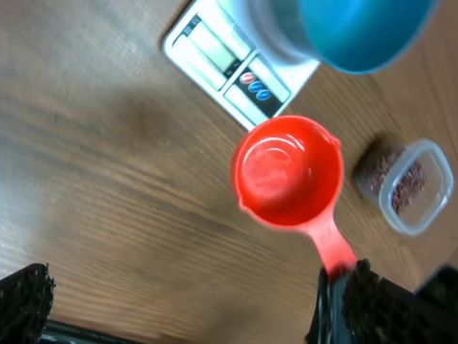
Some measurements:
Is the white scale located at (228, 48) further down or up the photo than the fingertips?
up

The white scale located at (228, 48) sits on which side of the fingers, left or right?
right

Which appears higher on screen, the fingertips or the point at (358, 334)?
the fingertips

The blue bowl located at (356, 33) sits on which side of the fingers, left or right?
right

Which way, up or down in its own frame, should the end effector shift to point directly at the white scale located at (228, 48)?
up

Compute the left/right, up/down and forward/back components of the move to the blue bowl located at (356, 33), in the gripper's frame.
right: 15.8 cm, up: 6.1 cm and forward: 27.8 cm

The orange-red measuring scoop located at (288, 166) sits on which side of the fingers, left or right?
right

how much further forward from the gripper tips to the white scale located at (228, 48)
25.2 cm

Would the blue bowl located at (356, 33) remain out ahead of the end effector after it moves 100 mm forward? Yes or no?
yes

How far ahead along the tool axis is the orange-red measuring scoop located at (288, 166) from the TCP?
10.3 cm

